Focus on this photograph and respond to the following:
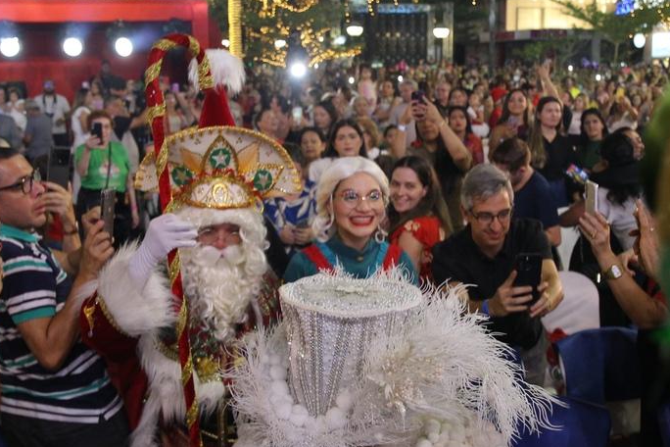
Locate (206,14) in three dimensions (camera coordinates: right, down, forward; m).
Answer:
(-3.69, -5.97, 23.43)

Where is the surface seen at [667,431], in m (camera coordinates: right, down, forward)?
(1.26, 0.79, 3.00)

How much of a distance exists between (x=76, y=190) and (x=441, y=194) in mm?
4579

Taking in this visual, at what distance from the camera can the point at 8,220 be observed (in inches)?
130

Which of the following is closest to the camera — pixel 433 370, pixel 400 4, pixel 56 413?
pixel 433 370

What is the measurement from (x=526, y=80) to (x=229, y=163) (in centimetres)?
1626

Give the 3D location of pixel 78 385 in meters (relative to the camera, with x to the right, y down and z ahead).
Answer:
(-1.02, 0.65, 3.20)

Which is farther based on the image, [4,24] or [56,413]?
[4,24]

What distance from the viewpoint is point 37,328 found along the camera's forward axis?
3.01 metres

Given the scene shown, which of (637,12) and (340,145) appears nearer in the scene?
(340,145)

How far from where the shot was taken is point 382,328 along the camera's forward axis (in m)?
2.13

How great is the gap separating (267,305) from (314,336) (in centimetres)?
135

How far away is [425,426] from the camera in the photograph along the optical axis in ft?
6.79

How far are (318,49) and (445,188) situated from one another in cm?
2136

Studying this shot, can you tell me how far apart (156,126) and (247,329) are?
3.01ft

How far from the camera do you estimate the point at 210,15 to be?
2428 centimetres

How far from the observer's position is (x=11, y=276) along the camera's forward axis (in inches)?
120

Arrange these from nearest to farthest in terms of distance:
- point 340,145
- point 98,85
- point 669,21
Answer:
point 340,145
point 98,85
point 669,21

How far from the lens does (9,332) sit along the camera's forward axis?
3.10 m

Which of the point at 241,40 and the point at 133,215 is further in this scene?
the point at 241,40

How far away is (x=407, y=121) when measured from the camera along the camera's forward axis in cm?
1018

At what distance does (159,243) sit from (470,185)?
4.62 ft

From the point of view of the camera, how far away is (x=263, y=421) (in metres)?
2.19
